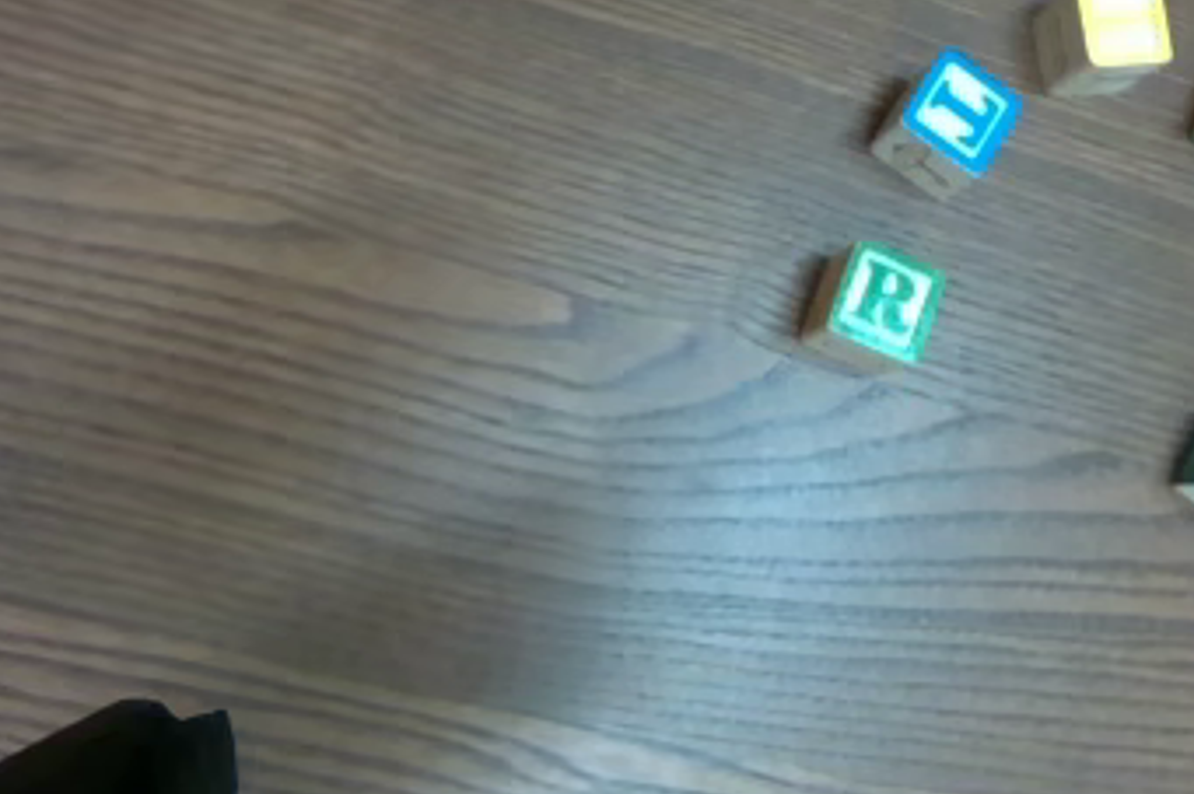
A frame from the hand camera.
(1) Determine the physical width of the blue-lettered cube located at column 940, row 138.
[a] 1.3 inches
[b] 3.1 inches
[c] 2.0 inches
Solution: a
